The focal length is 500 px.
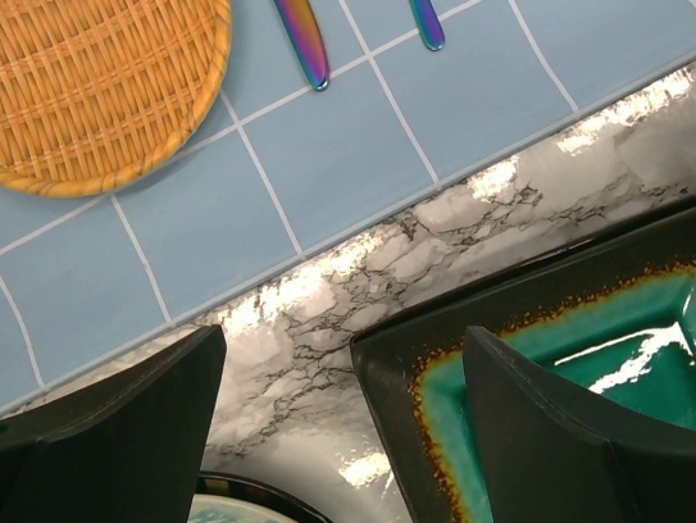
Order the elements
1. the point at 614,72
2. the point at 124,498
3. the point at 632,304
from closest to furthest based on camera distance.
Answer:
the point at 124,498 < the point at 632,304 < the point at 614,72

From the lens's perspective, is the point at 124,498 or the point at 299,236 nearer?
the point at 124,498

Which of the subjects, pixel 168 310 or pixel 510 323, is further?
pixel 168 310

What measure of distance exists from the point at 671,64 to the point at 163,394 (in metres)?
0.29

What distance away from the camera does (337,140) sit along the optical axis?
0.28 m

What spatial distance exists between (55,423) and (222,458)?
22.5 centimetres

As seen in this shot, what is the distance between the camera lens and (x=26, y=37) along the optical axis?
282 millimetres

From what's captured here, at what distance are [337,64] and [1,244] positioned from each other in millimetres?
217

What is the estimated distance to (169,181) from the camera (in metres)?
0.29

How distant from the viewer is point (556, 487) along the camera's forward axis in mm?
78

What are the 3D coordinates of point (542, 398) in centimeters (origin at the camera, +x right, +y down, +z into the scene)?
(3.6, 2.5, 9.0)

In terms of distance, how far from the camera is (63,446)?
0.236 ft

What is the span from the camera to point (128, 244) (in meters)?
0.29

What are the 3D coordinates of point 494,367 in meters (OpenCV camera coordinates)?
(0.034, 0.025, 0.115)

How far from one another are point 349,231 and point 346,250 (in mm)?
12

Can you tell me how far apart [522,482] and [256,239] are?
0.691 feet

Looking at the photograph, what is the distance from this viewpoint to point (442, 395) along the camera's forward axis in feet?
0.81

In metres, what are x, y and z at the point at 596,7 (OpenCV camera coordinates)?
(0.134, -0.137, 0.268)

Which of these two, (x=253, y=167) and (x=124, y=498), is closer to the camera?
(x=124, y=498)

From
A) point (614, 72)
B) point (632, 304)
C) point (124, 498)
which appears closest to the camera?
point (124, 498)

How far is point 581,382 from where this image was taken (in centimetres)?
24.5

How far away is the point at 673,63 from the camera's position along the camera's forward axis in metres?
0.26

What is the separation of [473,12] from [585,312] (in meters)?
0.17
